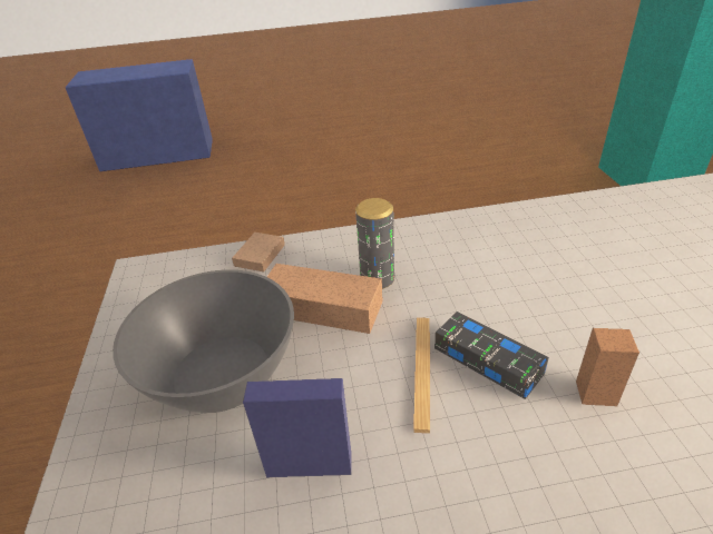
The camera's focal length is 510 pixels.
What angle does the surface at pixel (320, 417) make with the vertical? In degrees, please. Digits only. 0
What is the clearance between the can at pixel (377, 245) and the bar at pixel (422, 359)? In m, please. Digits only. 0.081
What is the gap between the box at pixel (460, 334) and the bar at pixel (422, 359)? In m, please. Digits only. 0.006
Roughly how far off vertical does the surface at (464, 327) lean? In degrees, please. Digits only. 90
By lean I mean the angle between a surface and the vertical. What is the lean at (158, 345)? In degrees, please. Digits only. 29
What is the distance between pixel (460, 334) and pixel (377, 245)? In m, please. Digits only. 0.171
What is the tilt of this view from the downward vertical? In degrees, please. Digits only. 52
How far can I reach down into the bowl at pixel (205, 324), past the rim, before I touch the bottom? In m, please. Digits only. 0.083
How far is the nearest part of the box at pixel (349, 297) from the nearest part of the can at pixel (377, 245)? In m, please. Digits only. 0.021
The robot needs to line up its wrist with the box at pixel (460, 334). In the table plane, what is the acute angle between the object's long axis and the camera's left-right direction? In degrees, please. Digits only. 42
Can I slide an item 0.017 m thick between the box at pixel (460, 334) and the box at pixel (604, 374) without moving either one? yes
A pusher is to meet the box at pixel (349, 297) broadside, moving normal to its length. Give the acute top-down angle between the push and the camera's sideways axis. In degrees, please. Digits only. 70
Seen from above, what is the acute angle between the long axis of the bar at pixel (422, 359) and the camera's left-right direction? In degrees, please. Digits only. 84
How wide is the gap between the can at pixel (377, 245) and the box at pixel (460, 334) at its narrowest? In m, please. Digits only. 0.125
